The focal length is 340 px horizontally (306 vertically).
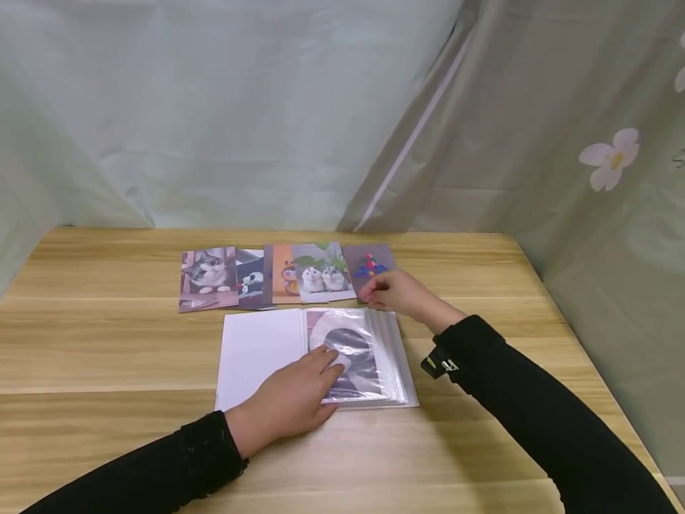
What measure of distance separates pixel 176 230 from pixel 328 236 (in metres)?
0.32

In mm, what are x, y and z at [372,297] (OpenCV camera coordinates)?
(48, 74, 556)

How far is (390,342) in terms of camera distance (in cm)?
56.8

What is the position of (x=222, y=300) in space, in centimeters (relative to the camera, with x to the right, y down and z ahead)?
(-21.1, 8.5, 57.4)

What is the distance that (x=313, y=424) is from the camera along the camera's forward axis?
417 mm

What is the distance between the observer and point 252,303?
1.905 ft

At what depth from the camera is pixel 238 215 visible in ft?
2.22

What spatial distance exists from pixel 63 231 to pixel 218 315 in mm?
405

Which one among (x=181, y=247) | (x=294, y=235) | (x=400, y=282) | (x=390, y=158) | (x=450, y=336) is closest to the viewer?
(x=450, y=336)

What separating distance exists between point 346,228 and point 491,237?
0.33 m

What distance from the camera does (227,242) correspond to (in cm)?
66.9

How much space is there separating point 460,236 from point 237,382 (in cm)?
57.4

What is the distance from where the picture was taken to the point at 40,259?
596mm

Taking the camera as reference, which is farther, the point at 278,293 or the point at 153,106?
the point at 278,293

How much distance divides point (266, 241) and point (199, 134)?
25.9 centimetres

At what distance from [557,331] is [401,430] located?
363 millimetres

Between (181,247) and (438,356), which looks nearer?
(438,356)

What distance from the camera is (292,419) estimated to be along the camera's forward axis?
1.260ft

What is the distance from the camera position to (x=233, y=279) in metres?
0.61

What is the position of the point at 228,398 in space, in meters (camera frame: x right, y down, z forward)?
(-0.164, 0.224, 0.468)

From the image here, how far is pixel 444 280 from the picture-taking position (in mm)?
689

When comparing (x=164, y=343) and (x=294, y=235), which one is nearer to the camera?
(x=164, y=343)

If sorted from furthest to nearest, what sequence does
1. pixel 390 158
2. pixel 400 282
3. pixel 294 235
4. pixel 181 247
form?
pixel 294 235 > pixel 181 247 > pixel 390 158 > pixel 400 282
